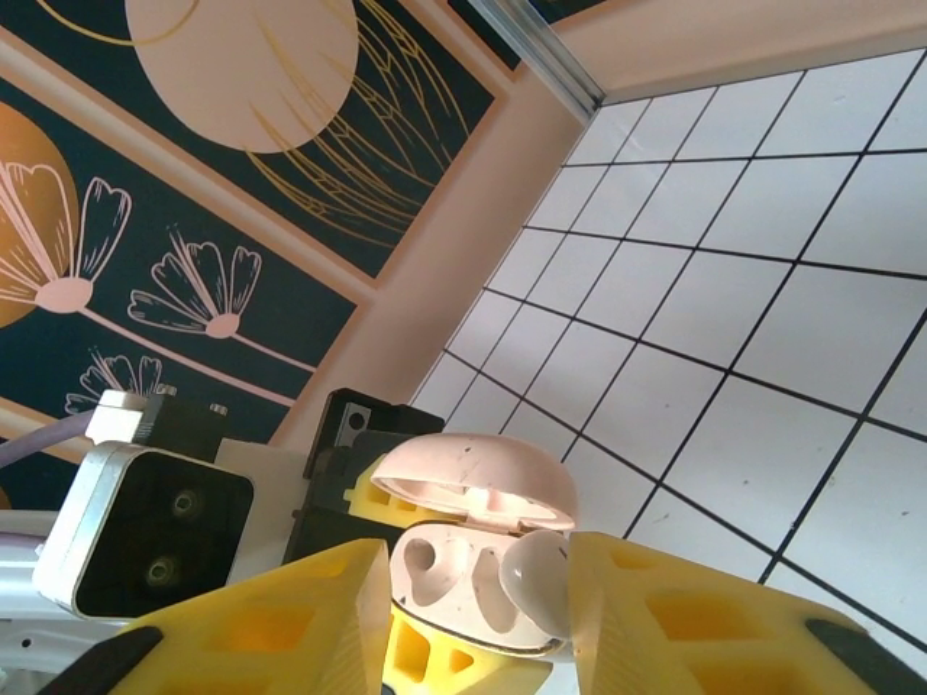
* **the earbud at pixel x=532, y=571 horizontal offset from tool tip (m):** right: 0.01
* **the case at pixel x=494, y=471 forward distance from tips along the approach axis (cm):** 2
